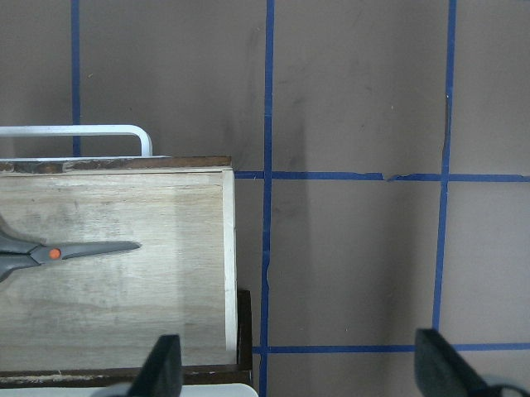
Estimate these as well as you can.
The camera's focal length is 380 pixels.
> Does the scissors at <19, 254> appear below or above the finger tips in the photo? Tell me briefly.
The scissors at <19, 254> appears above the finger tips in the photo.
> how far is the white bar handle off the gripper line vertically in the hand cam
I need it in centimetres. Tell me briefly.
Target offset 10.2 centimeters up.
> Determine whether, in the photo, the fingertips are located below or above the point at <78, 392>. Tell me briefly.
The fingertips appear above the point at <78, 392> in the photo.
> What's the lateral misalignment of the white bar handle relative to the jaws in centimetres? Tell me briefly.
Something like 23.1 centimeters left.
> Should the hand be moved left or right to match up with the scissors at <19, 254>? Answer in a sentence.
For the scissors at <19, 254>, it's left.
